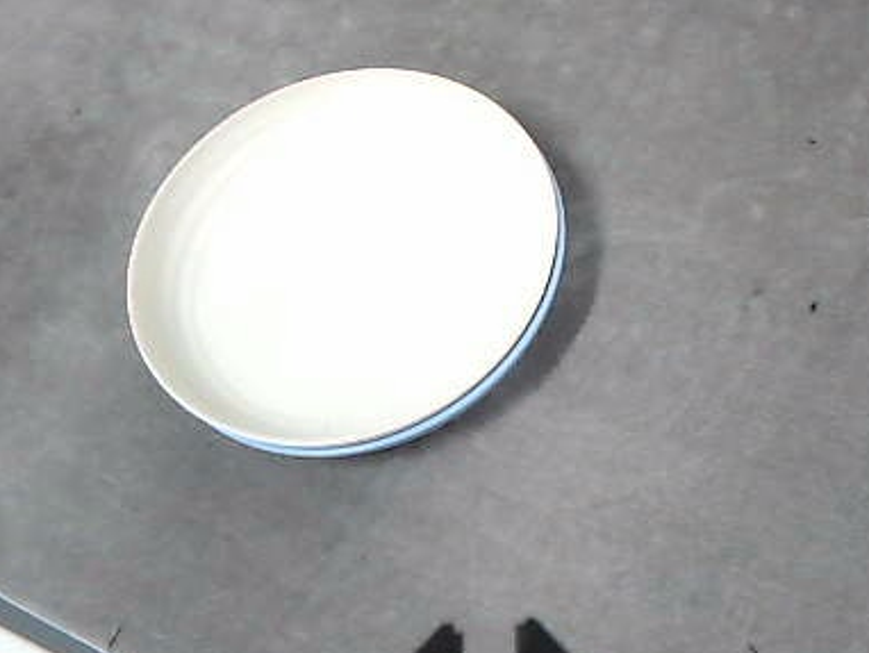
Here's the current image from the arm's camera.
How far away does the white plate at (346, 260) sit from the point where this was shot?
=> Close to 48.8 centimetres.
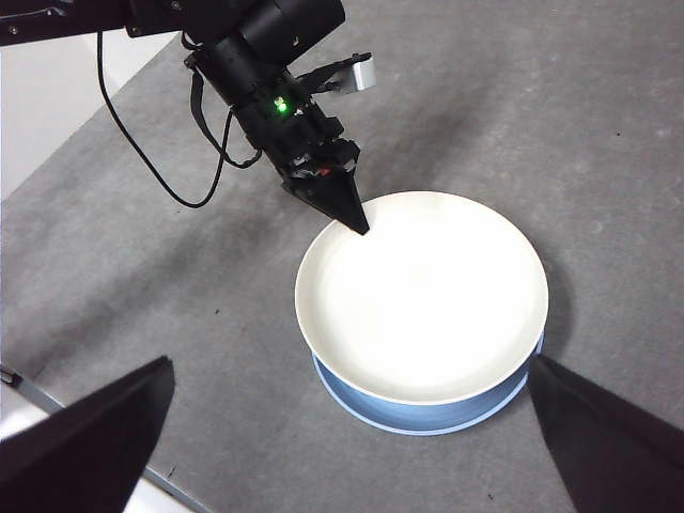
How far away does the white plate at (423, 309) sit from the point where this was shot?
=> Close to 41.6 centimetres.
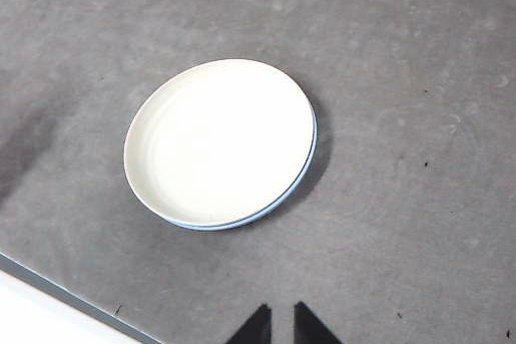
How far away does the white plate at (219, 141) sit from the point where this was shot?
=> Close to 48.9 centimetres.
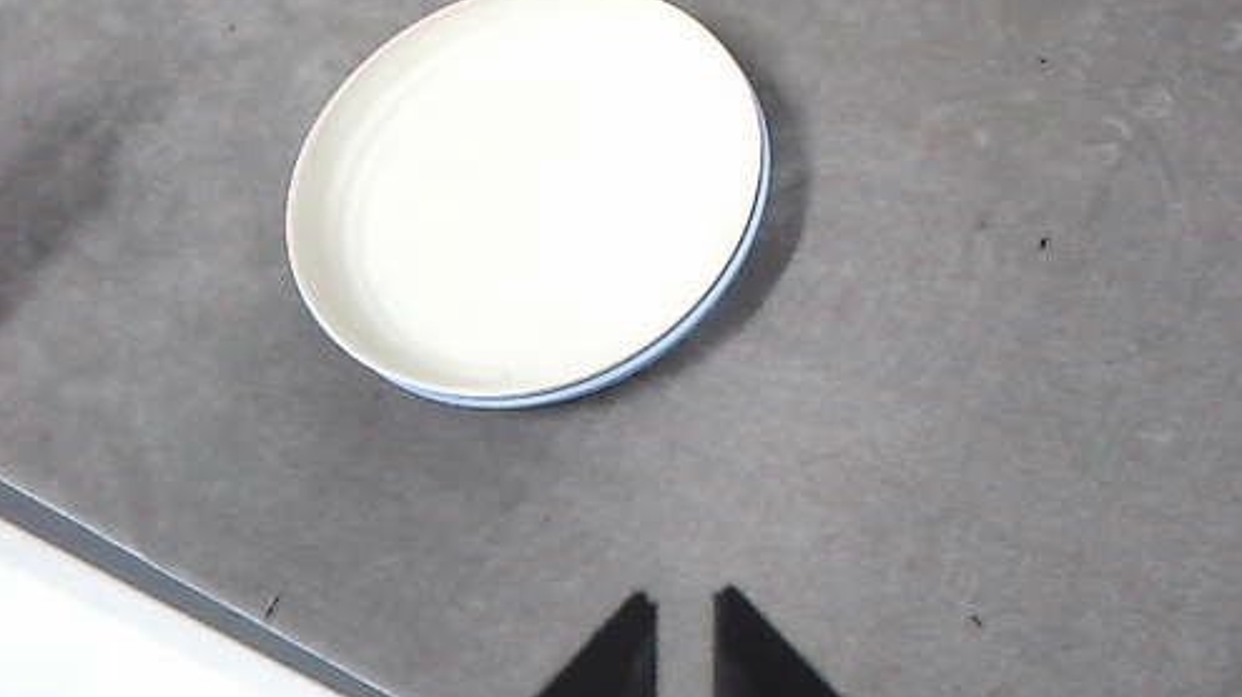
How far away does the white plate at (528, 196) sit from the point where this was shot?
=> Close to 48.6 centimetres.
